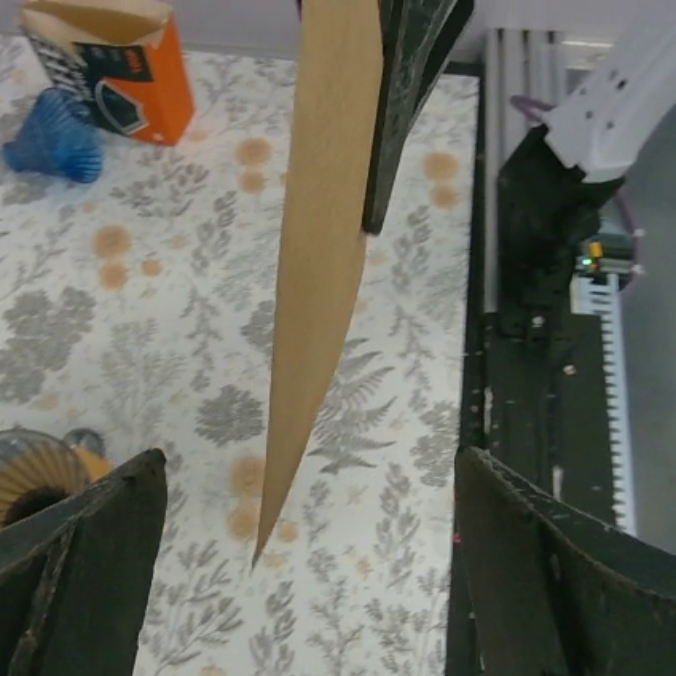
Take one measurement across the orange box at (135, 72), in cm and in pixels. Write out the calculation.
True size ≈ 13.9 cm
Edge pixels: (47, 72), (185, 72)
Size in pixels = 185 − 47 = 138 px
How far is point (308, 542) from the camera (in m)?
0.530
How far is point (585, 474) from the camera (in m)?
0.545
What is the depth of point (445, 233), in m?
0.640
